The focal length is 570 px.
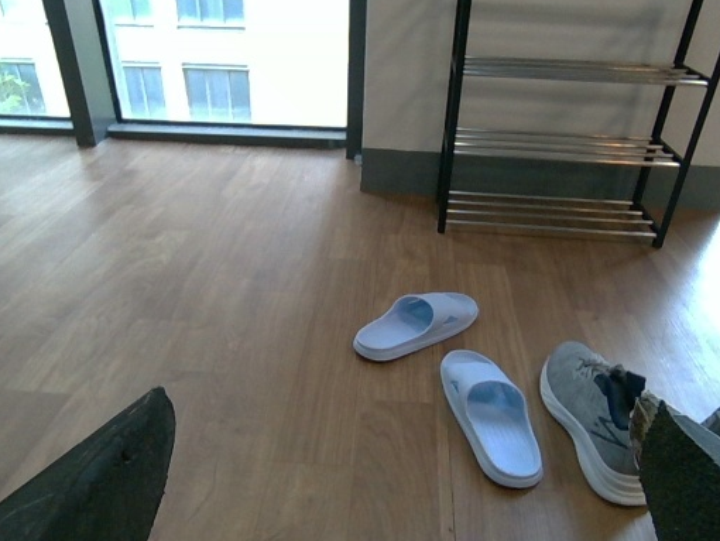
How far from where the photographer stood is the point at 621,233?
1.277 m

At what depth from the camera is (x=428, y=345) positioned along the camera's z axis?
911 millimetres

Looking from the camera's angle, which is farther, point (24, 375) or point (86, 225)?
point (86, 225)

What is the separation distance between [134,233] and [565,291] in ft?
3.046

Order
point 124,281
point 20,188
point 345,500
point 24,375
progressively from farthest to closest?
point 20,188, point 124,281, point 24,375, point 345,500

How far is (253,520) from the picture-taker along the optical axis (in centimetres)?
64.4

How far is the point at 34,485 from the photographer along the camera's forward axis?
0.072 metres

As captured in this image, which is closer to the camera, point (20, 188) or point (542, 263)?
point (542, 263)

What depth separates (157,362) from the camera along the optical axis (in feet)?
2.885

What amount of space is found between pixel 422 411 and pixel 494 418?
0.338 ft

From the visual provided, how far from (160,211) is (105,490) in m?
1.391

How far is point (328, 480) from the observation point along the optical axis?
0.695 meters

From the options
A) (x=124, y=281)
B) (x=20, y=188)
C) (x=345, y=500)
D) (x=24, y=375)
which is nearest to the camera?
(x=345, y=500)

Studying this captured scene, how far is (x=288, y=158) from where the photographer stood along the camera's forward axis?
67.47 inches

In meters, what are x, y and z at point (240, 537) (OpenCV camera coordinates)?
(-0.135, 0.303, 0.625)

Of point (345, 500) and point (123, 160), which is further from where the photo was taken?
point (123, 160)

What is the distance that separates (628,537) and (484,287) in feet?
1.707

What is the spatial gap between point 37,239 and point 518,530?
3.777 feet

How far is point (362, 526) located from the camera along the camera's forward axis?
2.108 ft

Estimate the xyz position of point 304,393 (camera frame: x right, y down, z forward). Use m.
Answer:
(-0.082, 0.181, 0.826)

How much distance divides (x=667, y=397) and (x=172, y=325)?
2.598 feet

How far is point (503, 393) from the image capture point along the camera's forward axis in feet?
2.533

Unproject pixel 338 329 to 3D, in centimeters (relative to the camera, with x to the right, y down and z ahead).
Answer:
(-3.7, 10.1, 95.6)
